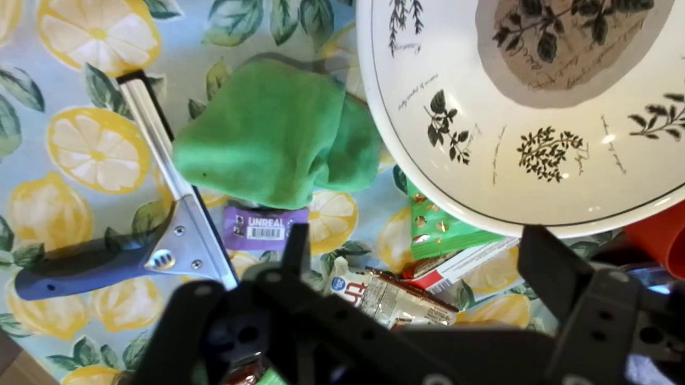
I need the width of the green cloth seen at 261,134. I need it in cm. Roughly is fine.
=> 15
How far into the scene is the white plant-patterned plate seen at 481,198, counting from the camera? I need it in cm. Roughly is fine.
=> 31
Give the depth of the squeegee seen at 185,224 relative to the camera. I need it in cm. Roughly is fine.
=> 34
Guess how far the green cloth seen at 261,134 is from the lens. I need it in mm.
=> 284
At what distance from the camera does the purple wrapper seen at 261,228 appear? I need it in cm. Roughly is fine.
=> 35
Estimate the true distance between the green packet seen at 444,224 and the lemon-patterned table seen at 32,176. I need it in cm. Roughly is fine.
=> 35
